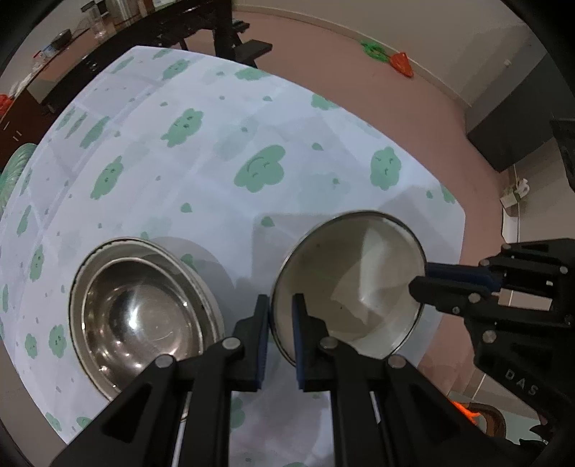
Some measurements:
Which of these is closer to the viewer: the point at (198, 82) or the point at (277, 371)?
The point at (277, 371).
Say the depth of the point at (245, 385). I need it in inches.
2.6 inches.
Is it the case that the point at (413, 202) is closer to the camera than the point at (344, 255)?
No.
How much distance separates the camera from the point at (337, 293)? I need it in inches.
6.1 inches.
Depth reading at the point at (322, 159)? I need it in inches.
9.4 inches.
